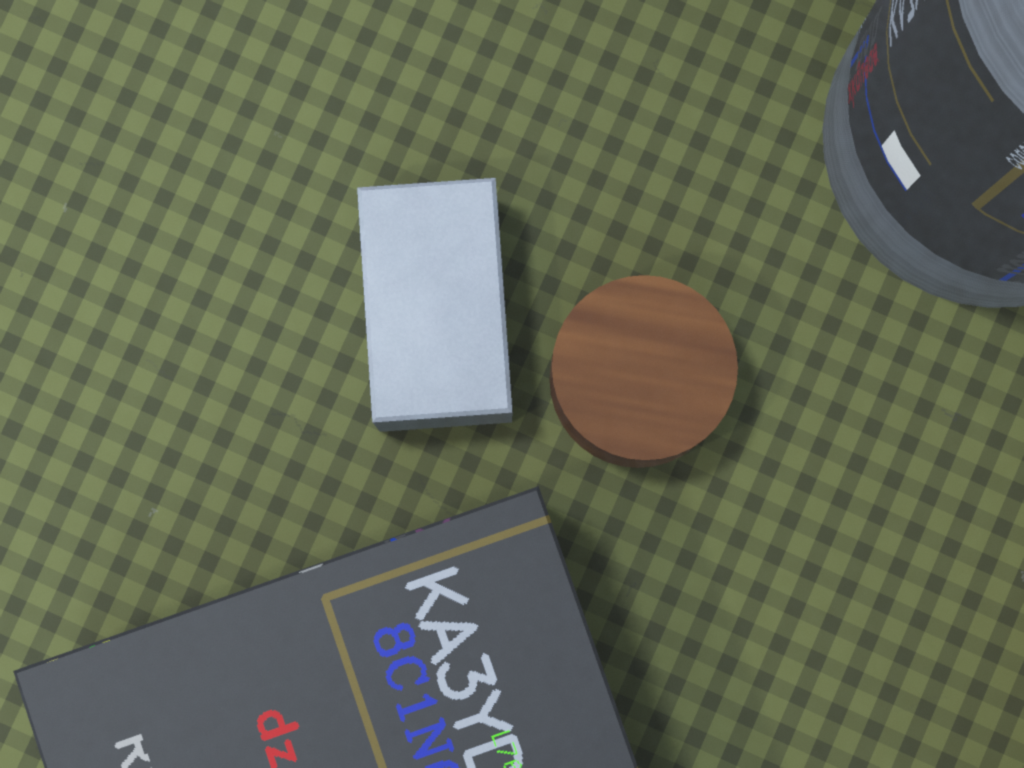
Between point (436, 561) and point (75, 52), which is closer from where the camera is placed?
point (436, 561)

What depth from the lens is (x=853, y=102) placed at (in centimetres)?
48.3

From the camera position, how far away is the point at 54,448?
522 millimetres

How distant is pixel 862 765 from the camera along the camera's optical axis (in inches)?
20.23

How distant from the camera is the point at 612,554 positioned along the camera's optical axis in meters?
0.519

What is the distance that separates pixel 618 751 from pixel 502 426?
4.01 inches

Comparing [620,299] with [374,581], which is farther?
[620,299]

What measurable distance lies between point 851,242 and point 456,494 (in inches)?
4.69

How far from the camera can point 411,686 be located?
17.87 inches

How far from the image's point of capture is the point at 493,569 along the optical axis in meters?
0.457

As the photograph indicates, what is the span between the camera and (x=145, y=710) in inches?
17.85

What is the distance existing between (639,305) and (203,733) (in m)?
0.143

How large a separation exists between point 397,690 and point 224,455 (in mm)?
96

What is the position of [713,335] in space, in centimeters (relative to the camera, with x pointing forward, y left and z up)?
(49.5, -4.8, 1.2)

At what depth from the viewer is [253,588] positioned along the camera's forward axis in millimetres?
456

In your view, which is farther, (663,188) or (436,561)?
(663,188)

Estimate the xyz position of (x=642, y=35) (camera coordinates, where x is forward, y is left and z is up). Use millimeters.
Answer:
(533, -34, 90)
